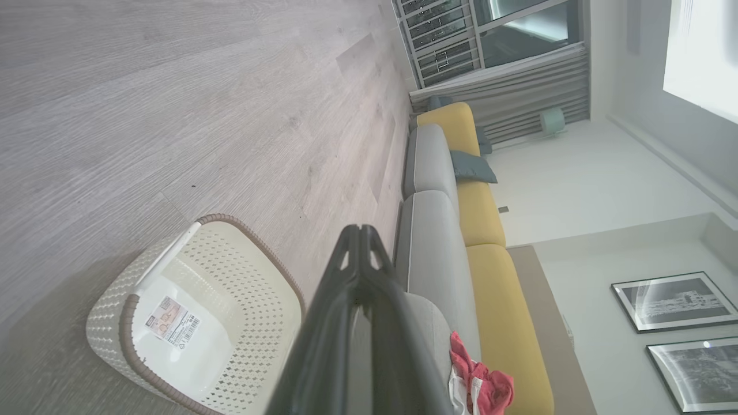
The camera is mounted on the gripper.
The distance from the camera to the point at (x=472, y=234) is two hundred thirty-four centimetres.
From the point at (x=678, y=151) to the point at (x=634, y=90) it is one hundred centimetres.
The difference in camera distance, the point at (x=636, y=132) minus the point at (x=259, y=314), is two hundred eighty-four centimetres.
A straight line from the point at (x=259, y=314) to the point at (x=636, y=132) would be four hundred seventy-three centimetres long.
The picture puts the point at (x=678, y=151) at a depth of two hundred ninety-six centimetres.
Looking through the camera, the point at (x=634, y=90) is about three hundred forty-five centimetres away.
